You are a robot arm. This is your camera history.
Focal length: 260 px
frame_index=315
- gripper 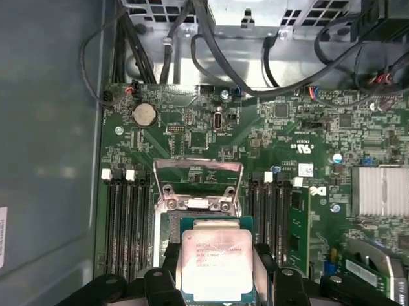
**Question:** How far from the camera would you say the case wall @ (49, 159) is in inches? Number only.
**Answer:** 6.3

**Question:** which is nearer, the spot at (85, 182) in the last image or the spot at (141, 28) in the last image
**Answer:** spot at (85, 182) in the last image

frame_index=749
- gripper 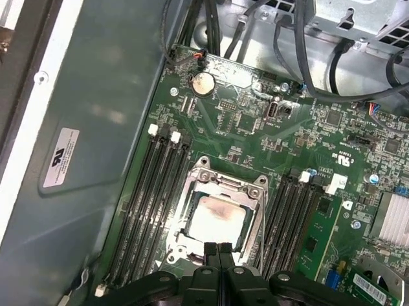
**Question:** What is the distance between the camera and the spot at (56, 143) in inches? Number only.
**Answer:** 4.6

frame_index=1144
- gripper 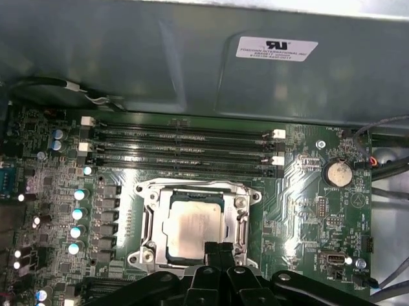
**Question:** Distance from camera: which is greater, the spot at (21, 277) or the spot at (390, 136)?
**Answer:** spot at (390, 136)

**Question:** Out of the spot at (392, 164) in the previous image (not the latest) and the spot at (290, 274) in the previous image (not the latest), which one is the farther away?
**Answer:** spot at (392, 164) in the previous image (not the latest)

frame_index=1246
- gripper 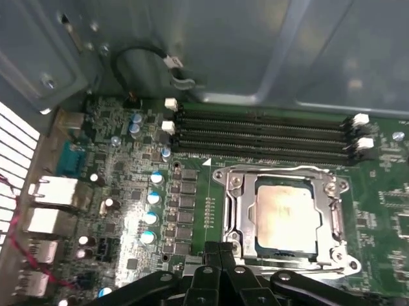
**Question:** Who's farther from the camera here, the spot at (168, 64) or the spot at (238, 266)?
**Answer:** spot at (168, 64)

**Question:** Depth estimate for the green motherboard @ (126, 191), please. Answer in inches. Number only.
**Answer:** 7.3

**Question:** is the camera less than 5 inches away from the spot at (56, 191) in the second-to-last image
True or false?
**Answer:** false

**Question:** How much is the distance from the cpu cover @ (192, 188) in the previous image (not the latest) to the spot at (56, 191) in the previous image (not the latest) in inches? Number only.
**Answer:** 4.3

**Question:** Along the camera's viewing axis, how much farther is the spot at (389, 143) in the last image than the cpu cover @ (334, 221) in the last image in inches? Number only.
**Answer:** 1.2

